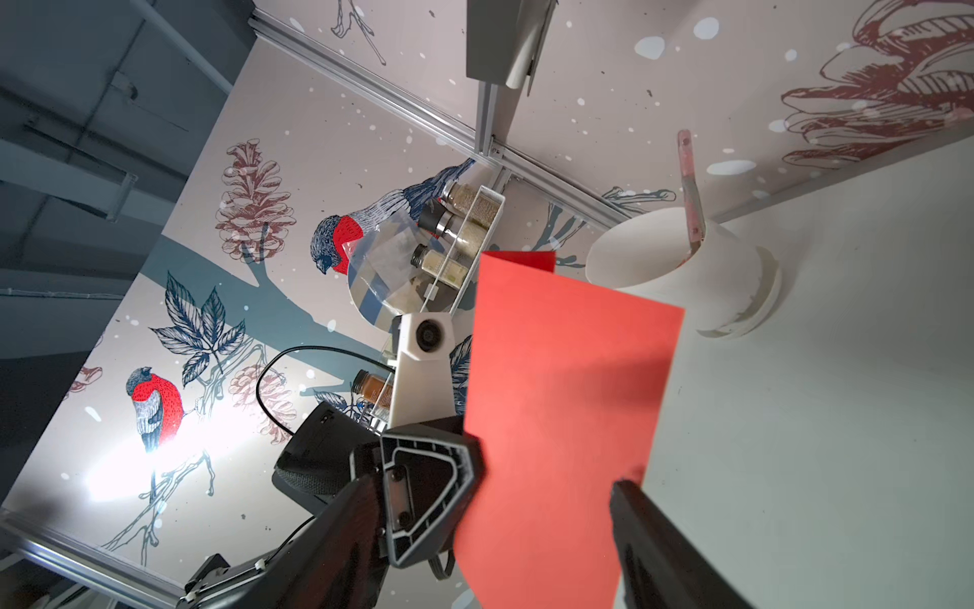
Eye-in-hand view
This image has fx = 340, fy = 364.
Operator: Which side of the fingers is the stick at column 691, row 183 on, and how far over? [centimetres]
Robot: 21.7 cm to the right, more or less.
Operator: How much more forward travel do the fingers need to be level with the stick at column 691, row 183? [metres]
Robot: About 0.325 m, forward only.
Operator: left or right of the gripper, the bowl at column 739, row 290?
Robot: Hmm, right.
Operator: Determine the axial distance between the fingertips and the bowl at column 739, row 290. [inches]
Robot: Roughly 10.9 in.
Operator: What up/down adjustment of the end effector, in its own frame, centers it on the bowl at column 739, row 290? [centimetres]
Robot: The gripper should go 6.8 cm down.
